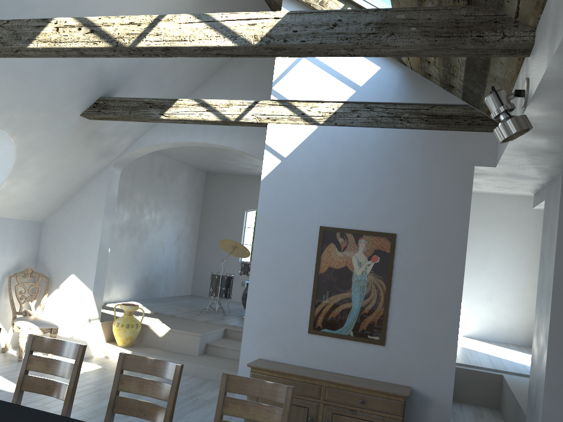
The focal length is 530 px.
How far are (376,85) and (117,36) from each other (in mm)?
2531

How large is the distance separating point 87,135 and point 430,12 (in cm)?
480

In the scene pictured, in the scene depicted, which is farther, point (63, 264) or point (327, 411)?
point (63, 264)

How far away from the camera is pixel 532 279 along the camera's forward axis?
10468 mm

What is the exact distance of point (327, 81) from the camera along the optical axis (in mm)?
5355

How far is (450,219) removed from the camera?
4873mm

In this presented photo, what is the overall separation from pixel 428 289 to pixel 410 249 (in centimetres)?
40

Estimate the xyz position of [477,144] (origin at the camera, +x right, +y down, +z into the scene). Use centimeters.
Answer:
(178, -61, 488)

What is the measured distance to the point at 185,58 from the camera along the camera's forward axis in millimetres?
6509

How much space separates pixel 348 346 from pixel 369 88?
2.50m

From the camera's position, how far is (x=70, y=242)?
755 centimetres

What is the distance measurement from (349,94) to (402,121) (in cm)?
59

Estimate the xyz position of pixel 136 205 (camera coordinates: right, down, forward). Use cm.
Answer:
(-275, -11, 1002)

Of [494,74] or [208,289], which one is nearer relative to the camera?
[494,74]

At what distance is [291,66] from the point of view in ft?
18.0

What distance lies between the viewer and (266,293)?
5.30 m

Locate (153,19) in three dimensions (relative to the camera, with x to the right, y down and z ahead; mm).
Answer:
(-896, -1336, 3705)

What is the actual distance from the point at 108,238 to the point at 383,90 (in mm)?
4517

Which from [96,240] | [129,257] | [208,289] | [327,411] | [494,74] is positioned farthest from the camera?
[208,289]

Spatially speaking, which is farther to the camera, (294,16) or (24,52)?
(24,52)

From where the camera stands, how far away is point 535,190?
19.0 ft

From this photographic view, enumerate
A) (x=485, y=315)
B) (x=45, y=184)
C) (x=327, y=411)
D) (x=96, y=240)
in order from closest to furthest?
(x=327, y=411) < (x=45, y=184) < (x=96, y=240) < (x=485, y=315)

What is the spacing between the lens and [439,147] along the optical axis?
4968 mm
